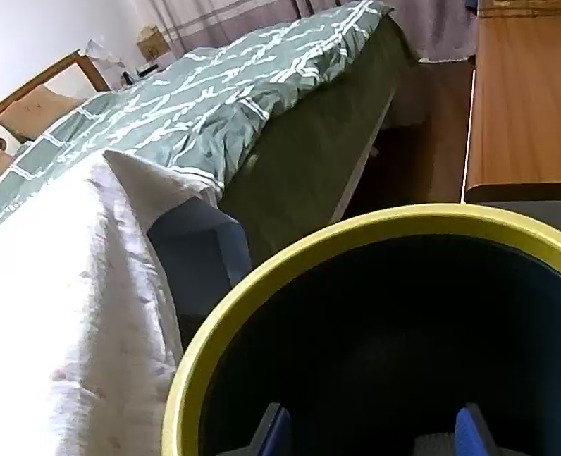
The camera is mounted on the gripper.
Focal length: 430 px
1. What is the distance between the surface at 60,338 and the surface at 207,328, measured point to point?
Approx. 0.3 ft
2. the depth at the surface at 127,158?
Approx. 1.4 ft
3. How far is the surface at 126,99 to the surface at 306,20?
Approx. 3.4 ft
4. Measure how far the surface at 243,7 and the surface at 338,153 are from each other.
Approx. 7.2 ft
5. From this vantage point, how far off is the surface at 126,99?
Approx. 7.3 ft
6. which is deeper the surface at 207,328 or the surface at 306,20
The surface at 306,20
7. What's the difference between how far the surface at 338,153 is and how far the surface at 60,338 is from the camera?
Approx. 3.3 ft
